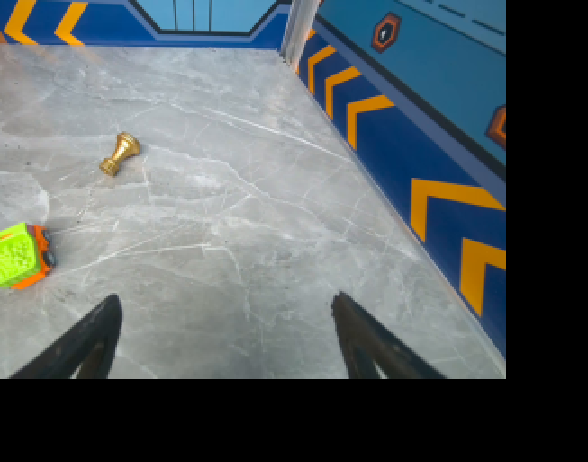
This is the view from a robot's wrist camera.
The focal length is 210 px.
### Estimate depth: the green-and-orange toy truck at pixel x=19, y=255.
15.7 centimetres

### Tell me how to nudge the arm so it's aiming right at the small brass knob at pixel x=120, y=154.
left 11.8 centimetres, then up 0.7 centimetres

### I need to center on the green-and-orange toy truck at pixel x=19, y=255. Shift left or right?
left

